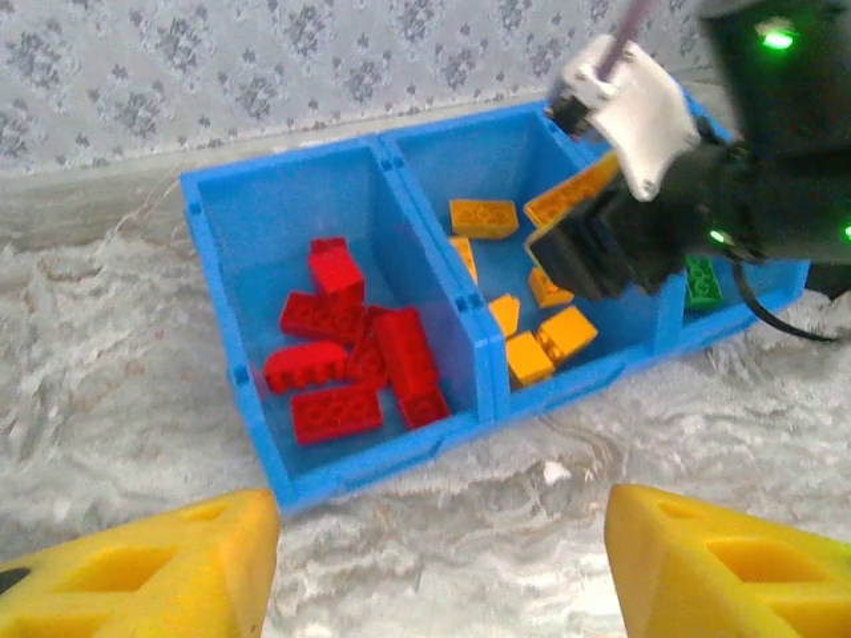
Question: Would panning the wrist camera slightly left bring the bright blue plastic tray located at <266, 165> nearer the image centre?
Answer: yes

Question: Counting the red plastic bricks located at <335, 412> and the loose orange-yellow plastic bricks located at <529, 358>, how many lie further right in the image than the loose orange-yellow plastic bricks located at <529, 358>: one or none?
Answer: none

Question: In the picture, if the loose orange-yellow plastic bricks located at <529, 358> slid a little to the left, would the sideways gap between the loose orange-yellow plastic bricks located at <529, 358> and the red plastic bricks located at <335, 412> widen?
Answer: no

